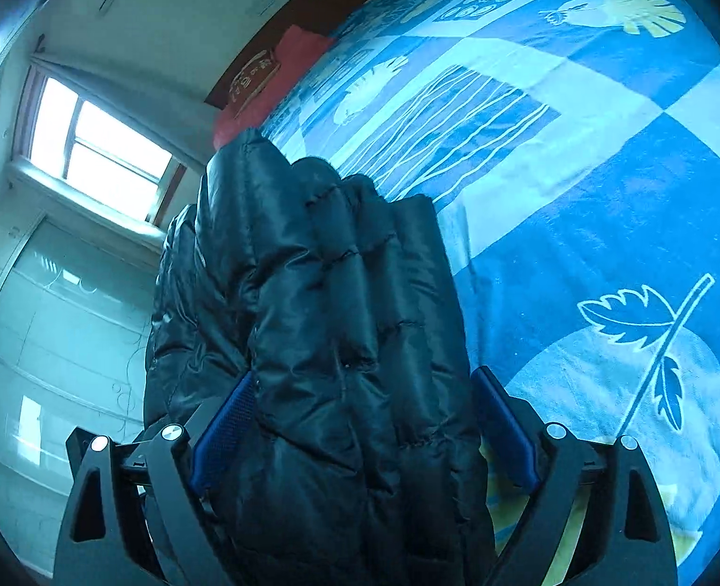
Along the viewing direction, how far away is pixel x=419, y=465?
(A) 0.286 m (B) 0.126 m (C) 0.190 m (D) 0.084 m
D
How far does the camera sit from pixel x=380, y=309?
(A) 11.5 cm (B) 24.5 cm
A
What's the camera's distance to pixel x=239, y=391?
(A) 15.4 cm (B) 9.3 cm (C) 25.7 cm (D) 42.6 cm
B
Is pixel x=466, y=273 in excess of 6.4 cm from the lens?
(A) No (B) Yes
B
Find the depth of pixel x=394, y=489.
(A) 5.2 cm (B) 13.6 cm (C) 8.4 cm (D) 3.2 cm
C
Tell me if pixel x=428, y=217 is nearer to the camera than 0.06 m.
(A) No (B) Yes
A
